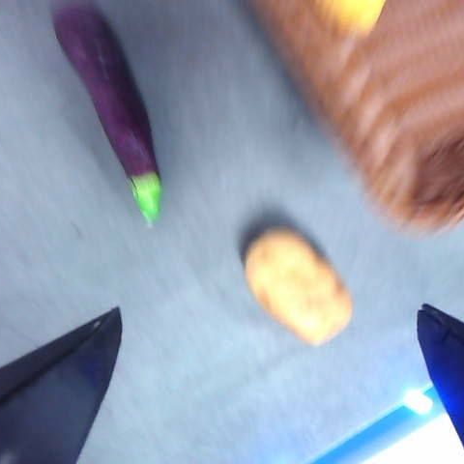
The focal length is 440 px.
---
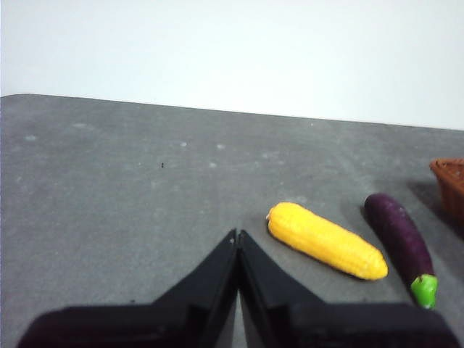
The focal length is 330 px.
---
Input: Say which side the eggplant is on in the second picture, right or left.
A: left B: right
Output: B: right
